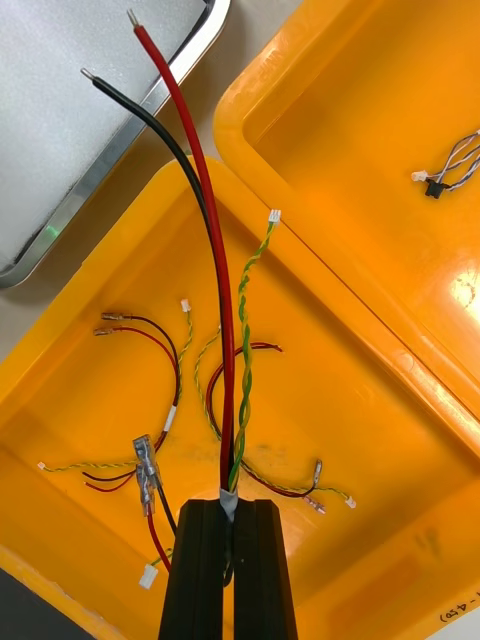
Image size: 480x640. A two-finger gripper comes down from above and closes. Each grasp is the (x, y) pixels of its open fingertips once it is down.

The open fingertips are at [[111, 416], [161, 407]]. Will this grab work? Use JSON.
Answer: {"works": false, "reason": "misses"}

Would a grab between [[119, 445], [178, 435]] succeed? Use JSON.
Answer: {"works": true}

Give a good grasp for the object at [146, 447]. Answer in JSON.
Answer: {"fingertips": [[128, 470], [176, 463]]}

